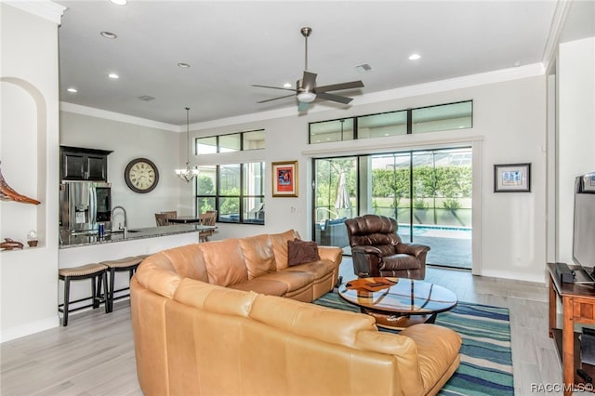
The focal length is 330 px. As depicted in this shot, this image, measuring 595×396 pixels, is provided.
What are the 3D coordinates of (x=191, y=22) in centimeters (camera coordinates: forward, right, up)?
(378, -121, 201)

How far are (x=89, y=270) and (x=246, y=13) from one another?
335 centimetres

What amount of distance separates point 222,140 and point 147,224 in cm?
293

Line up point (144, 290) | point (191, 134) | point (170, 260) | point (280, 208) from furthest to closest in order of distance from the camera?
point (191, 134)
point (280, 208)
point (170, 260)
point (144, 290)

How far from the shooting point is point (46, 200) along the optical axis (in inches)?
138

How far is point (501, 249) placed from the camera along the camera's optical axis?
17.5ft

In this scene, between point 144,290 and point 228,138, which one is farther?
point 228,138

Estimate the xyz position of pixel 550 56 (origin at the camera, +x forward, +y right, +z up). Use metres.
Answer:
(4.39, 3.39, 1.89)

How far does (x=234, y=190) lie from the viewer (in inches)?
343

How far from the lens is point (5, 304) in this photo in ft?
10.4

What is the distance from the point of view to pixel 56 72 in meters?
3.55

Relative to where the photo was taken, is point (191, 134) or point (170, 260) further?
point (191, 134)

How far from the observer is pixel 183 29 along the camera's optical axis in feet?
12.9

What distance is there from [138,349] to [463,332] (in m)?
2.97

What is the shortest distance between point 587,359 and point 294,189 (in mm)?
5697

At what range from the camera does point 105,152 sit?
7.30 metres

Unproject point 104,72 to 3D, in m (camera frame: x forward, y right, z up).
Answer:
(5.24, -3.08, 2.01)

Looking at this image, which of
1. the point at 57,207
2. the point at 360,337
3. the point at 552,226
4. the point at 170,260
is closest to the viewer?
the point at 360,337

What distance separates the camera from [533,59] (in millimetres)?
4836

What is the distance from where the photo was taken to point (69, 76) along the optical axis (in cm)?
545

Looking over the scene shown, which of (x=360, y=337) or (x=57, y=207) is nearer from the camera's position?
(x=360, y=337)

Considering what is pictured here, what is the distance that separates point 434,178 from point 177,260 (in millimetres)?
5003

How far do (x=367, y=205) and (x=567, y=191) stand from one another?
11.9 feet
